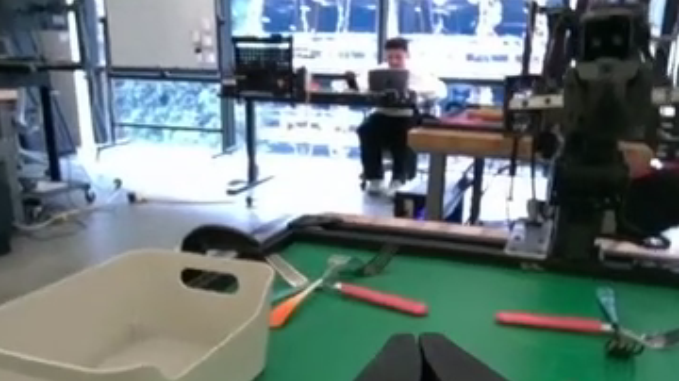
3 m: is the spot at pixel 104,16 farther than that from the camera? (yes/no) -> yes
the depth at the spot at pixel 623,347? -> It's about 0.51 m away.
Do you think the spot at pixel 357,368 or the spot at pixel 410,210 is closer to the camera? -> Looks like the spot at pixel 357,368.
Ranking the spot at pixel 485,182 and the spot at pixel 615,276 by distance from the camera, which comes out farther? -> My answer is the spot at pixel 485,182.
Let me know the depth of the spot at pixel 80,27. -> I'd say 4.98 m.
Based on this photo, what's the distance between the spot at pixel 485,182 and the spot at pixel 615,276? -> I get 2.77 m.
